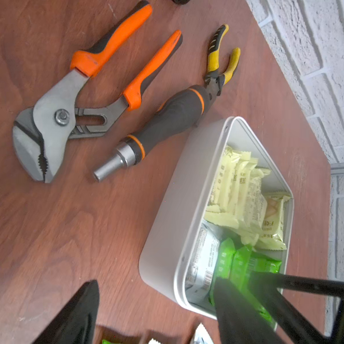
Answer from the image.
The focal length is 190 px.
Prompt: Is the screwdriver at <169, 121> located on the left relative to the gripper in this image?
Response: no

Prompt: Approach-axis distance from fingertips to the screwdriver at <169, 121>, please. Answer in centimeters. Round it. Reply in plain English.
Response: The screwdriver at <169, 121> lies ahead of the gripper tips, along the gripper axis, by 12 cm.

